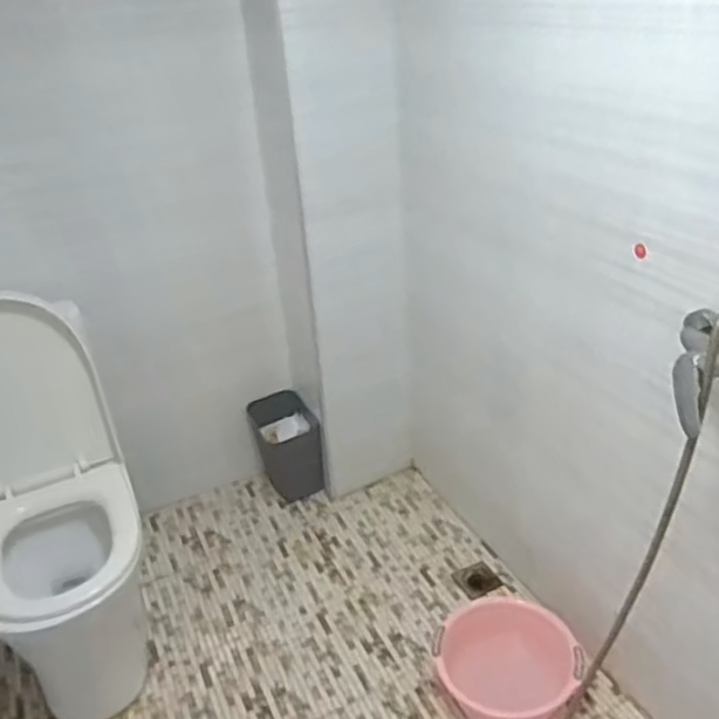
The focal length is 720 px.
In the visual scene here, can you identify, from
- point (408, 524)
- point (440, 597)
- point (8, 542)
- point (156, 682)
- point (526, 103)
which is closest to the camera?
point (526, 103)

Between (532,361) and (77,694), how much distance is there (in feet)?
3.769

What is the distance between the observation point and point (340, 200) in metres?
1.657

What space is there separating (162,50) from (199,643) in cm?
133.2

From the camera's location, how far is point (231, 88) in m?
1.720

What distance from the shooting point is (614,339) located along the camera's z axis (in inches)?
49.06

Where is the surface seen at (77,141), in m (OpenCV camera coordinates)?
(-0.638, -0.498, 1.649)

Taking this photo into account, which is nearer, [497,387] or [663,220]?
[663,220]

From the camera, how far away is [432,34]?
54.07 inches

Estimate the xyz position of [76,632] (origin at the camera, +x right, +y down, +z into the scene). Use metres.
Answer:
(-0.573, 0.555, 1.499)

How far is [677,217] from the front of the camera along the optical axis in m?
1.039

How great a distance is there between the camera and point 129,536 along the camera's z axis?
4.880 ft

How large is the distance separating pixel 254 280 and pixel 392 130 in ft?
1.961

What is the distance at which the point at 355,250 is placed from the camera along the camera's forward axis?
171.1 centimetres

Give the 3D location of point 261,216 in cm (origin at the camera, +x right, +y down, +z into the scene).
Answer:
(-25.7, -38.0, 189.8)

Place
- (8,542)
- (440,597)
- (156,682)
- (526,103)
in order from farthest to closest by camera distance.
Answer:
1. (440,597)
2. (156,682)
3. (8,542)
4. (526,103)

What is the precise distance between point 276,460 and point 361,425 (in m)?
0.292

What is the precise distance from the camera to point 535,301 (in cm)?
143.3

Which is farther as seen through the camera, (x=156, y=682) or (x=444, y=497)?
(x=444, y=497)

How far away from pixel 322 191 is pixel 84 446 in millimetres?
771

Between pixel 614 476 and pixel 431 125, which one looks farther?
pixel 431 125

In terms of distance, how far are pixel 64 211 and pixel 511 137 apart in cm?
104.7

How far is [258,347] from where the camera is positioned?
202.7 cm
